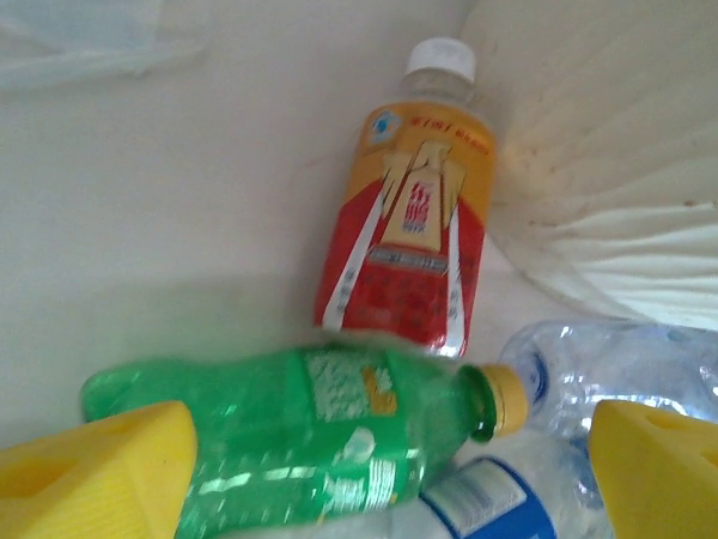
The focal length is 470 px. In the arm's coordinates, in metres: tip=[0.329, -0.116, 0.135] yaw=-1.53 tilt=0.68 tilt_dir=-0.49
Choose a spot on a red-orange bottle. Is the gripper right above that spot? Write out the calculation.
Red-orange bottle: pixel (413, 234)
Spot straight below the gripper: (314, 382)
Gap right in the picture ~ 0.034 m
Gap up in the picture ~ 0.050 m
Picture right, in the arm's axes = (cos(yaw), sin(yaw)) = (cos(-1.53), sin(-1.53)) = (0.041, -0.999)
Picture up, in the arm's axes = (-sin(yaw), cos(yaw)) = (0.999, 0.041)
Move = gap right * picture right + gap up * picture up = 0.034 * (0.041, -0.999) + 0.050 * (0.999, 0.041) = (0.051, -0.032) m
New position = tip + move = (0.329, -0.116) + (0.051, -0.032) = (0.380, -0.148) m
Distance to move = sqrt(0.051**2 + (-0.032)**2) = 0.060 m
Lined up (within 0.02 m)? 0.060 >= 0.02, so no
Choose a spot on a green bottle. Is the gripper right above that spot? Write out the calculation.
Green bottle: pixel (299, 437)
Spot straight below the gripper: (314, 382)
Gap right in the picture ~ -0.006 m
Gap up in the picture ~ -0.016 m
Picture right, in the arm's axes = (cos(yaw), sin(yaw)) = (cos(-1.53), sin(-1.53)) = (0.041, -0.999)
Picture up, in the arm's axes = (-sin(yaw), cos(yaw)) = (0.999, 0.041)
Move = gap right * picture right + gap up * picture up = -0.006 * (0.041, -0.999) + (-0.016) * (0.999, 0.041) = (-0.016, 0.005) m
New position = tip + move = (0.329, -0.116) + (-0.016, 0.005) = (0.313, -0.111) m
Distance to move = sqrt((-0.016)**2 + 0.005**2) = 0.017 m
Lined up (within 0.02 m)? 0.017 < 0.02, so yes
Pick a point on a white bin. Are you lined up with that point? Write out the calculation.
White bin: pixel (622, 144)
Spot straight below the gripper: (314, 382)
Gap right in the picture ~ 0.085 m
Gap up in the picture ~ 0.074 m
Picture right, in the arm's axes = (cos(yaw), sin(yaw)) = (cos(-1.53), sin(-1.53)) = (0.041, -0.999)
Picture up, in the arm's axes = (-sin(yaw), cos(yaw)) = (0.999, 0.041)
Move = gap right * picture right + gap up * picture up = 0.085 * (0.041, -0.999) + 0.074 * (0.999, 0.041) = (0.077, -0.082) m
New position = tip + move = (0.329, -0.116) + (0.077, -0.082) = (0.406, -0.198) m
Distance to move = sqrt(0.077**2 + (-0.082)**2) = 0.112 m
Lined up (within 0.02 m)? 0.112 >= 0.02, so no
